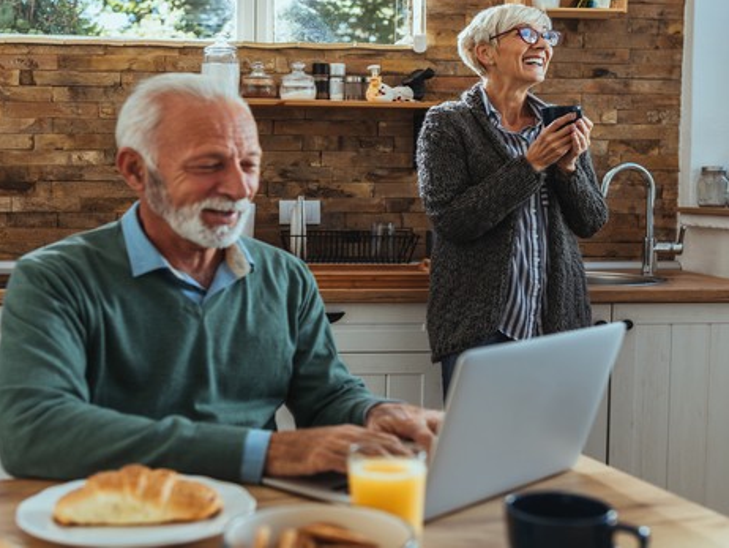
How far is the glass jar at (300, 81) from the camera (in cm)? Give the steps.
Edges: (297, 61), (297, 100)
True span ≈ 11.4 cm
Span in the image = 100 - 61 = 39 px
Focal length ≈ 1140 px
Depth = focal length × true span / span in the image = 1140 × 11.4 / 39 = 333.2 cm
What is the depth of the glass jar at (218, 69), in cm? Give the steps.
Edges: (223, 37), (223, 86)
True span ≈ 14.5 cm
Span in the image = 86 - 37 = 49 px
Depth = focal length × true span / span in the image = 1140 × 14.5 / 49 = 337.3 cm
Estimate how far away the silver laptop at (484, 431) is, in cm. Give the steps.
Edges: (263, 482), (621, 349)
True span ≈ 40.4 cm
Span in the image = √((621 - 263)² + (482 - 349)²) = 382 px
Depth = focal length × true span / span in the image = 1140 × 40.4 / 382 = 120.6 cm
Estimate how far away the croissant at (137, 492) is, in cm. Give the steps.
Edges: (56, 502), (223, 501)
True span ≈ 16.6 cm
Span in the image = √((223 - 56)² + (502 - 501)²) = 167 px
Depth = focal length × true span / span in the image = 1140 × 16.6 / 167 = 113.3 cm
